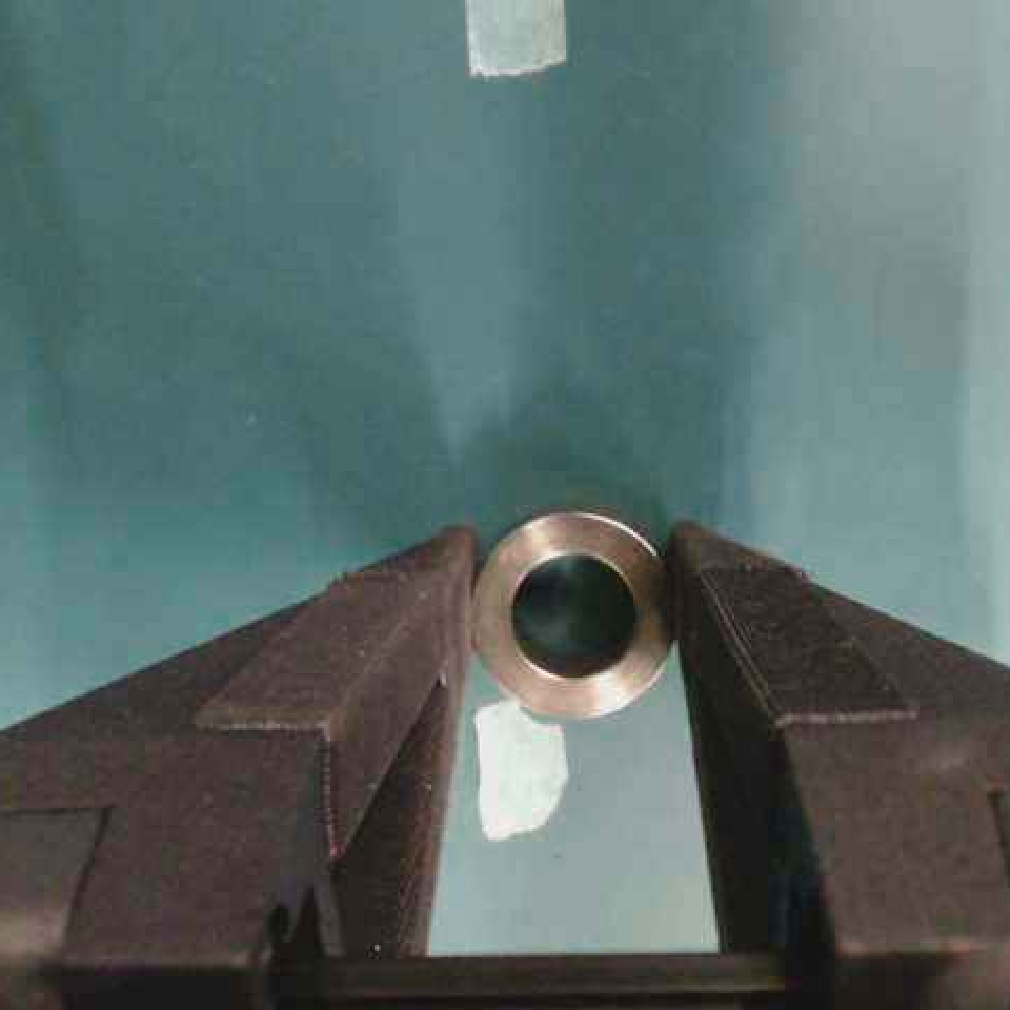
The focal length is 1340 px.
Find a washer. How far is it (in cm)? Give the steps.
Position in the image: (573, 617)
Endpoints: (572, 512), (572, 718)
Span in the image = 718 - 512 = 206 px
Real span: about 2.5 cm
Distance from the camera = focal length * real span / span in the image = 1340 * 2.5 / 206 = 16.3 cm
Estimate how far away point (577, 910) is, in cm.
15.9
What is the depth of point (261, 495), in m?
0.148
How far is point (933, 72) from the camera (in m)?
0.142
